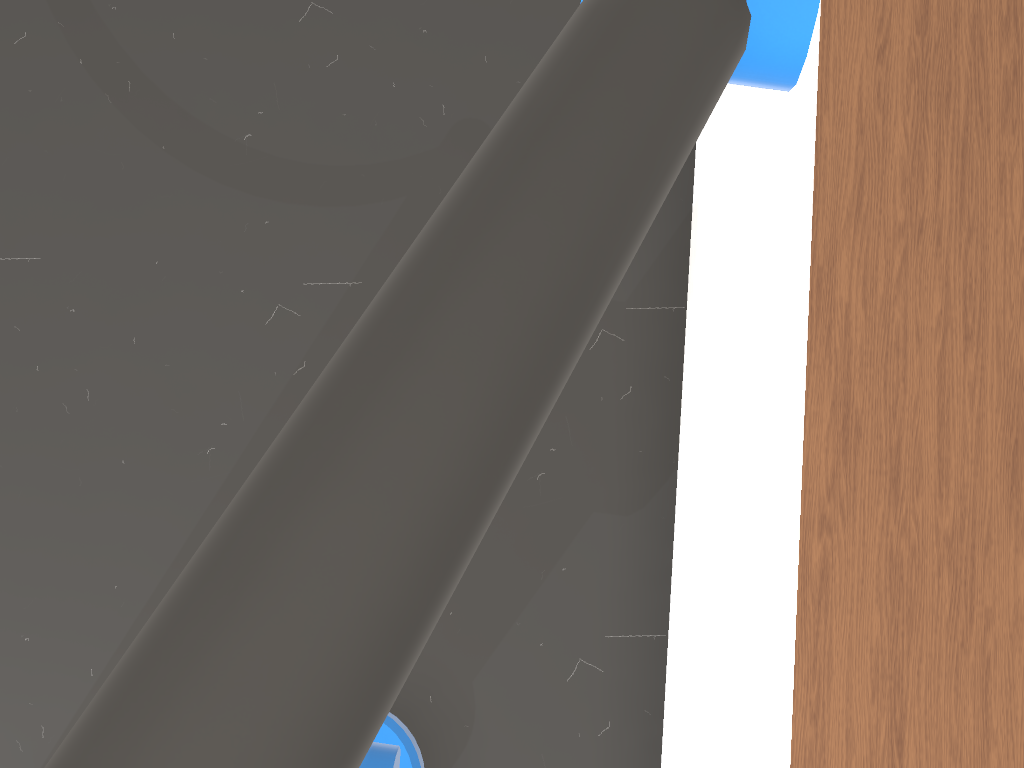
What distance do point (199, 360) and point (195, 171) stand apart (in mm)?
111

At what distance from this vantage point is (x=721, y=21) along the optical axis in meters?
0.39

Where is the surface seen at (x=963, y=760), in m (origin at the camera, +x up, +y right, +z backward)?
(-0.397, 0.476, -1.520)

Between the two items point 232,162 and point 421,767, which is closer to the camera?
point 421,767

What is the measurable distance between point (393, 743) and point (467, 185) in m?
0.46

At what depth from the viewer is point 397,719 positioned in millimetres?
757

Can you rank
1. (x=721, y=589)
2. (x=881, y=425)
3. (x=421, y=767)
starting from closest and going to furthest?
(x=721, y=589), (x=421, y=767), (x=881, y=425)

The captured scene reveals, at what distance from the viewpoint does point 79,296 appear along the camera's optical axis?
81.1cm

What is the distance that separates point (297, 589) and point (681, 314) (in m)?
0.58

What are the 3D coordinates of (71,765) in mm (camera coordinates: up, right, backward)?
(-62, -72, -234)

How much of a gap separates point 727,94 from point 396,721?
14.09 inches

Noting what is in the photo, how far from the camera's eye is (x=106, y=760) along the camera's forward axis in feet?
0.76

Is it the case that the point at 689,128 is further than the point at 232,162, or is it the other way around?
the point at 232,162

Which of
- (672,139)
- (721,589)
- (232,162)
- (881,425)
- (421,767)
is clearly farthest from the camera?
(881,425)

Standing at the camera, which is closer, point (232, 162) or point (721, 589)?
point (721, 589)

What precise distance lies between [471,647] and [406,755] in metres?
0.07

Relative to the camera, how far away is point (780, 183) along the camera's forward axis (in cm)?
57.0

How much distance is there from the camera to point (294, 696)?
0.805ft

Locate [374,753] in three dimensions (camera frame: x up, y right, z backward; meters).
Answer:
(-0.154, -0.057, -0.601)

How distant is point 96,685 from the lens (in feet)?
2.53

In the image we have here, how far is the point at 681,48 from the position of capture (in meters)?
0.38

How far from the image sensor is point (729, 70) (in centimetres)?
40.4

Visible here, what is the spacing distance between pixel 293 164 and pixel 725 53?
0.47 m
